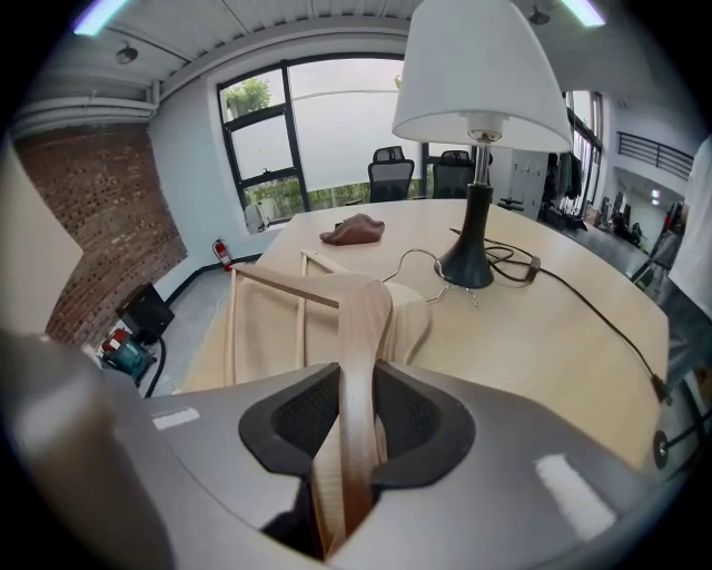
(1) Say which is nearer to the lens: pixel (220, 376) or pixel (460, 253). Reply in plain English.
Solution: Pixel (220, 376) and pixel (460, 253) differ in depth, and the closer of them is pixel (220, 376).
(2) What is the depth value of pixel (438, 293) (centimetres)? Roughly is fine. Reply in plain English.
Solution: The z-distance from the camera to pixel (438, 293) is 22 cm.
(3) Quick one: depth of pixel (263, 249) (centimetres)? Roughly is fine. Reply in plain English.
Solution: The camera is separated from pixel (263, 249) by 217 cm.
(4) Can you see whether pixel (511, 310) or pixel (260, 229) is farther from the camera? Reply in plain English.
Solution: In terms of distance to the camera, between pixel (511, 310) and pixel (260, 229) the larger belongs to pixel (260, 229).
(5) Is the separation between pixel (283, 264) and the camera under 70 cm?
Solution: Yes.
